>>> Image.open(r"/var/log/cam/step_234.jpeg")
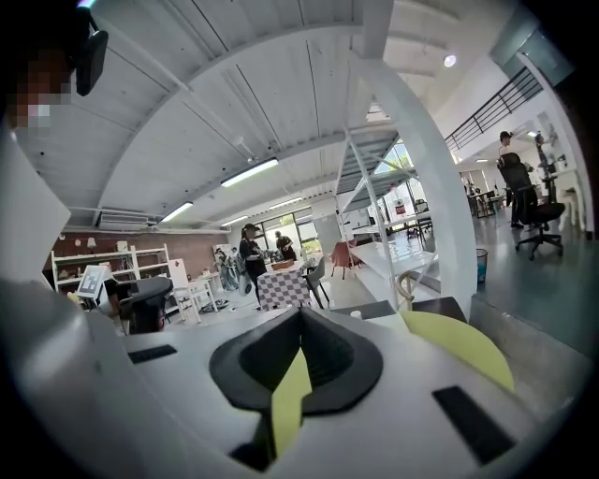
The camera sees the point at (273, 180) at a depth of 3.73 m.
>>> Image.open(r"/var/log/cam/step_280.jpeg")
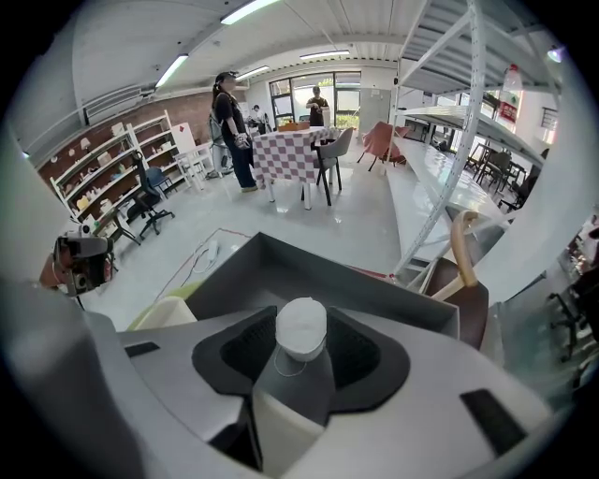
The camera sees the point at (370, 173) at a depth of 2.24 m.
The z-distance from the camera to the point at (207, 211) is 1.78 m.
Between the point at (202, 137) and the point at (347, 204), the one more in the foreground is the point at (347, 204).
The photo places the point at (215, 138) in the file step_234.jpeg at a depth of 1.74 m.
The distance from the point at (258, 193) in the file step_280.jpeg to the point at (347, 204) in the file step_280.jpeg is 1.27 m.
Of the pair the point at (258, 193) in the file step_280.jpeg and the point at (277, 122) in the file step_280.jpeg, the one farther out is the point at (277, 122) in the file step_280.jpeg.
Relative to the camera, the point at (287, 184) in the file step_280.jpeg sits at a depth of 2.09 m.
